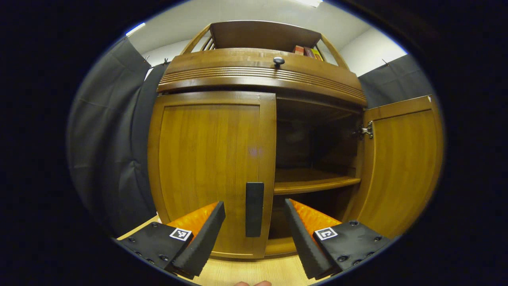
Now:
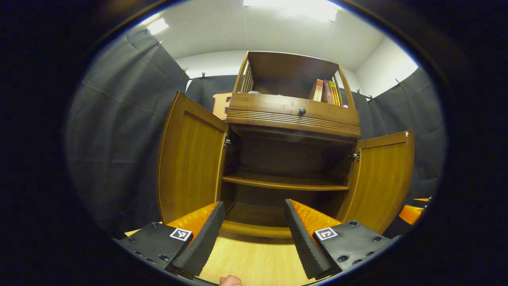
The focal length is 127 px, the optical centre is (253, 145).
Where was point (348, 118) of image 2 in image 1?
[346, 79]
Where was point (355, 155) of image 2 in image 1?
[364, 130]
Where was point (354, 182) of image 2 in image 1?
[367, 170]
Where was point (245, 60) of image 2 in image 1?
[205, 29]
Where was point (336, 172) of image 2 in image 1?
[334, 158]
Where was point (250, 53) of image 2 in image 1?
[213, 24]
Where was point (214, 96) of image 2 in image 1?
hidden
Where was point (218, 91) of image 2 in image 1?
hidden
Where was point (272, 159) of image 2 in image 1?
hidden
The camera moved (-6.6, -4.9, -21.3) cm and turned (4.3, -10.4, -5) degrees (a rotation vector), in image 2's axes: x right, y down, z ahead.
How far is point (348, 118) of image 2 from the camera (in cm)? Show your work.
In image 1: (346, 79)
Lens distortion: too large to triangulate
Estimated depth ≈ 43.4 cm
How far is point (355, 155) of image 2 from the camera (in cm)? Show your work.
In image 1: (364, 130)
Lens distortion: too large to triangulate
Estimated depth ≈ 40.8 cm
